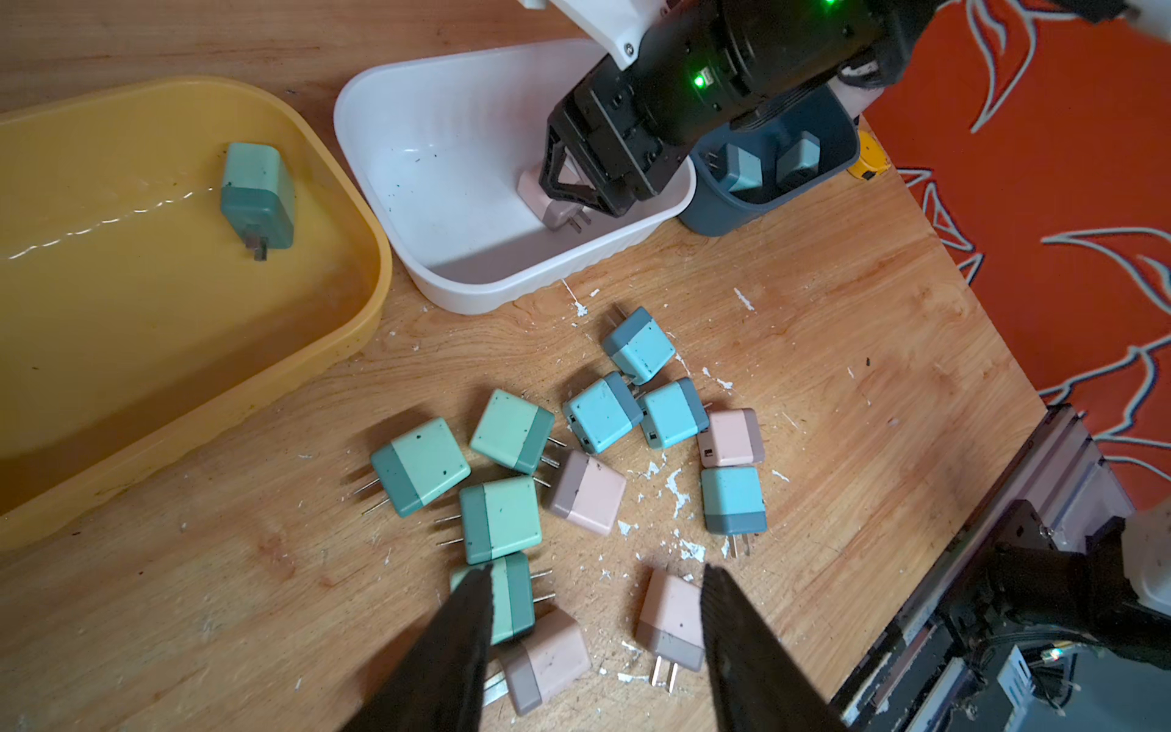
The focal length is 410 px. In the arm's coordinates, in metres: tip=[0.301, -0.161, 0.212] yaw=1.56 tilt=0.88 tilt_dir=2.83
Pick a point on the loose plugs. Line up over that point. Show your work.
Loose plugs: pixel (602, 412)
Spot straight below the gripper: (495, 545)
Error right in the image ≈ 0.068 m
Error up in the image ≈ 0.082 m
Image right, in the arm's axes = (cos(yaw), sin(yaw)) = (cos(1.56), sin(1.56)) = (0.011, 1.000)
Image up, in the arm's axes = (-sin(yaw), cos(yaw)) = (-1.000, 0.011)
Move = error right × image right + error up × image up = 0.068 × (0.011, 1.000) + 0.082 × (-1.000, 0.011) = (-0.081, 0.069) m
Goal = tip + move = (0.301, -0.161) + (-0.081, 0.069) = (0.220, -0.092) m
Length of the move = √((-0.081)² + 0.069²) = 0.106 m
Lined up before the move (within 0.02 m)? 0.106 ≥ 0.02, so no
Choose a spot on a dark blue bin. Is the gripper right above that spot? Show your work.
Dark blue bin: pixel (729, 215)
Spot straight below the gripper: (495, 545)
Error right in the image ≈ 0.180 m
Error up in the image ≈ 0.251 m
Image right, in the arm's axes = (cos(yaw), sin(yaw)) = (cos(1.56), sin(1.56)) = (0.011, 1.000)
Image up, in the arm's axes = (-sin(yaw), cos(yaw)) = (-1.000, 0.011)
Move = error right × image right + error up × image up = 0.180 × (0.011, 1.000) + 0.251 × (-1.000, 0.011) = (-0.249, 0.183) m
Goal = tip + move = (0.301, -0.161) + (-0.249, 0.183) = (0.052, 0.022) m
Length of the move = √((-0.249)² + 0.183²) = 0.309 m
Lined up (within 0.02 m)? 0.309 ≥ 0.02, so no
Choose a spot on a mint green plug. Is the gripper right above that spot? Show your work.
Mint green plug: pixel (516, 595)
Spot straight below the gripper: (495, 545)
Error right in the image ≈ 0.014 m
Error up in the image ≈ -0.025 m
Image right, in the arm's axes = (cos(yaw), sin(yaw)) = (cos(1.56), sin(1.56)) = (0.011, 1.000)
Image up, in the arm's axes = (-sin(yaw), cos(yaw)) = (-1.000, 0.011)
Move = error right × image right + error up × image up = 0.014 × (0.011, 1.000) + (-0.025) × (-1.000, 0.011) = (0.025, 0.014) m
Goal = tip + move = (0.301, -0.161) + (0.025, 0.014) = (0.326, -0.147) m
Length of the move = √(0.025² + 0.014²) = 0.029 m
Lined up (within 0.02 m)? 0.029 ≥ 0.02, so no
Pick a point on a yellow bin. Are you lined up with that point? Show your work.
Yellow bin: pixel (189, 354)
Spot straight below the gripper: (495, 545)
Error right in the image ≈ -0.182 m
Error up in the image ≈ 0.098 m
Image right, in the arm's axes = (cos(yaw), sin(yaw)) = (cos(1.56), sin(1.56)) = (0.011, 1.000)
Image up, in the arm's axes = (-sin(yaw), cos(yaw)) = (-1.000, 0.011)
Move = error right × image right + error up × image up = -0.182 × (0.011, 1.000) + 0.098 × (-1.000, 0.011) = (-0.100, -0.181) m
Goal = tip + move = (0.301, -0.161) + (-0.100, -0.181) = (0.201, -0.342) m
Length of the move = √((-0.100)² + (-0.181)²) = 0.207 m
Lined up (within 0.02 m)? 0.207 ≥ 0.02, so no
